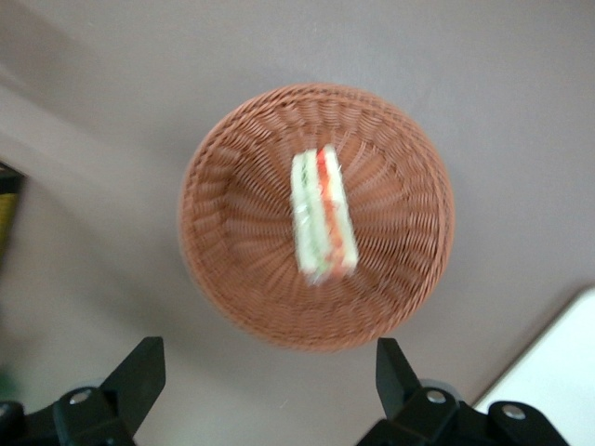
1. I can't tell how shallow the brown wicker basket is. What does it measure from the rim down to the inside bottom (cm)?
Approx. 4.4 cm
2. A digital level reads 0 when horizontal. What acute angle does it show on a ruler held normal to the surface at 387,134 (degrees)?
Approx. 32°
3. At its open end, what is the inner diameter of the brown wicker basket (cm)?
Approx. 27.4 cm
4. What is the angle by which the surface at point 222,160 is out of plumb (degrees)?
Approx. 29°
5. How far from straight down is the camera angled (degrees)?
Approx. 15°
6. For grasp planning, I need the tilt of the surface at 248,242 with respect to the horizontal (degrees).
Approx. 4°
